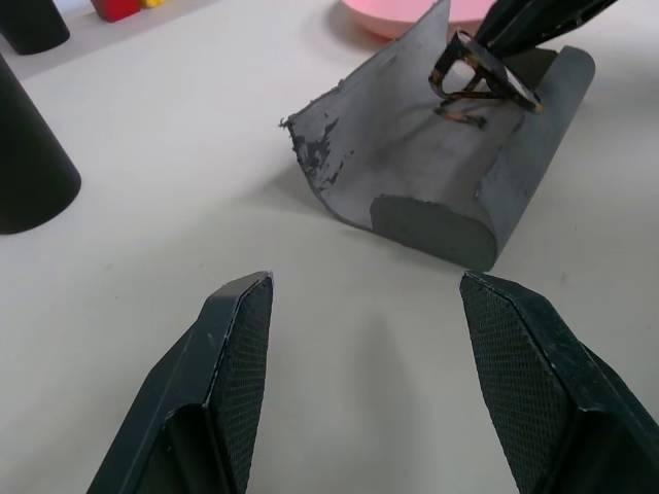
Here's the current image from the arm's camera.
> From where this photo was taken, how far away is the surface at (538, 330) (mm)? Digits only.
70
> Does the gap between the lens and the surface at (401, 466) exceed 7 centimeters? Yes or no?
yes
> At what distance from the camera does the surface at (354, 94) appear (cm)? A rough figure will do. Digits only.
21
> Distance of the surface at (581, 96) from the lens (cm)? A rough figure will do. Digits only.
21
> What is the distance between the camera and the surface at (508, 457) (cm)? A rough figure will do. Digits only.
8
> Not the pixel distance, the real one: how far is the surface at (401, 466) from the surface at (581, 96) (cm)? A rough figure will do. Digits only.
20
